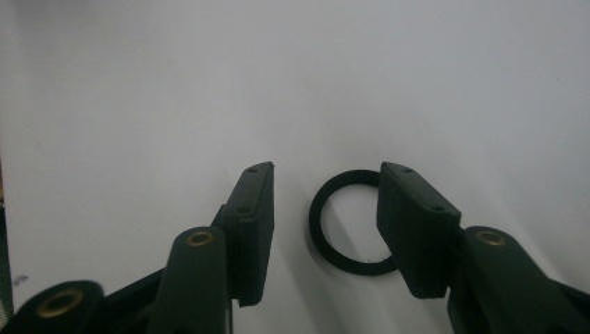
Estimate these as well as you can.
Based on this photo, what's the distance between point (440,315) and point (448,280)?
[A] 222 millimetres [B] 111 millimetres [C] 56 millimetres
C
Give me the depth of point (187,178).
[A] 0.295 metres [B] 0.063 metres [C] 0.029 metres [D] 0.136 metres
D
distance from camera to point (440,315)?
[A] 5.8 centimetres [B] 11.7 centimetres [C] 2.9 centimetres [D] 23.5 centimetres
B
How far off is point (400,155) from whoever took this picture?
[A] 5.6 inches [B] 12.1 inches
A
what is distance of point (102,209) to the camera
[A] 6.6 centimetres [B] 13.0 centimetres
B
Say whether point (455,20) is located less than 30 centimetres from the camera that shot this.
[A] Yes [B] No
A
